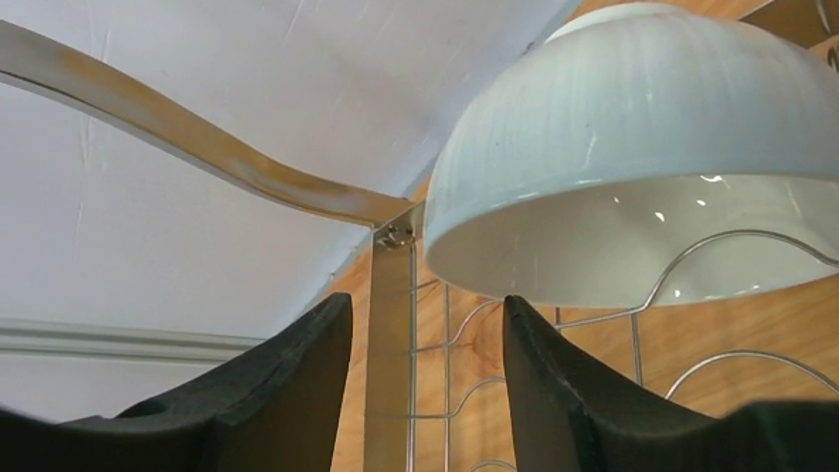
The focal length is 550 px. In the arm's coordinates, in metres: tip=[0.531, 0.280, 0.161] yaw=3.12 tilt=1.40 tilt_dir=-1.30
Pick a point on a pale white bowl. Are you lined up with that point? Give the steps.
Pale white bowl: pixel (662, 128)
Spot straight below the gripper: (729, 356)
Offset right in the picture ≈ 0.075 m (measured parallel to the ground, though from here the point appears left of the landing spot)
Offset up in the picture ≈ 0.021 m
Picture right, in the arm's axes = (cos(yaw), sin(yaw)) = (cos(3.12), sin(3.12)) = (-1.000, 0.022)
Picture up, in the arm's axes = (-sin(yaw), cos(yaw)) = (-0.022, -1.000)
Move = offset right × picture right + offset up × picture up = 0.075 × (-1.000, 0.022) + 0.021 × (-0.022, -1.000) = (-0.075, -0.019) m
Target = tip + move = (0.531, 0.280) + (-0.075, -0.019) = (0.456, 0.261) m
Distance to move = √((-0.075)² + (-0.019)²) = 0.077 m
Lined up (within 0.02 m)? 0.077 ≥ 0.02, so no
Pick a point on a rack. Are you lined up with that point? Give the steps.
Rack: pixel (817, 9)
Spot straight below the gripper: (729, 356)
Offset right in the picture ≈ 0.081 m
Offset up in the picture ≈ 0.080 m
Picture right, in the arm's axes = (cos(yaw), sin(yaw)) = (cos(3.12), sin(3.12)) = (-1.000, 0.022)
Picture up, in the arm's axes = (-sin(yaw), cos(yaw)) = (-0.022, -1.000)
Move = offset right × picture right + offset up × picture up = 0.081 × (-1.000, 0.022) + 0.080 × (-0.022, -1.000) = (-0.083, -0.078) m
Target = tip + move = (0.531, 0.280) + (-0.083, -0.078) = (0.448, 0.202) m
Distance to move = √((-0.083)² + (-0.078)²) = 0.114 m
Lined up (within 0.02 m)? 0.114 ≥ 0.02, so no
